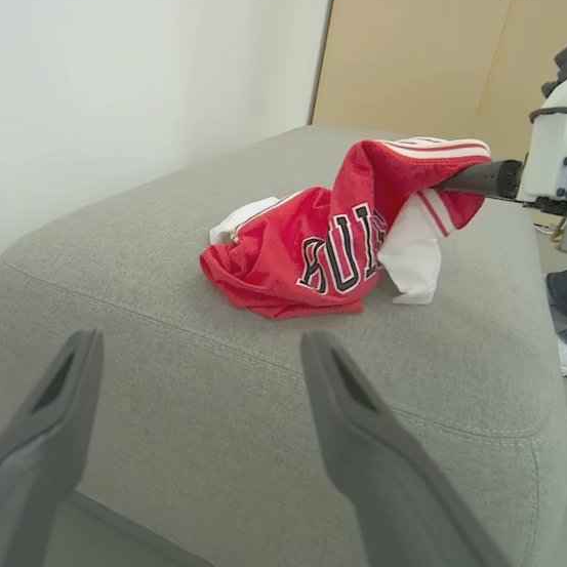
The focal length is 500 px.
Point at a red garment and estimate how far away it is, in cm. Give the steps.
Position in the image: (296, 269)
Endpoints: (243, 308), (480, 141)
Size in the image = √((480 − 243)² + (308 − 141)²) = 290 px
Physical size ≈ 22.8 cm
Depth = focal length × physical size ÷ size in the image = 500 × 22.8 ÷ 290 = 39.3 cm
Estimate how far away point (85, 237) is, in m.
0.49
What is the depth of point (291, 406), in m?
0.36
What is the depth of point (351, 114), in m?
1.83
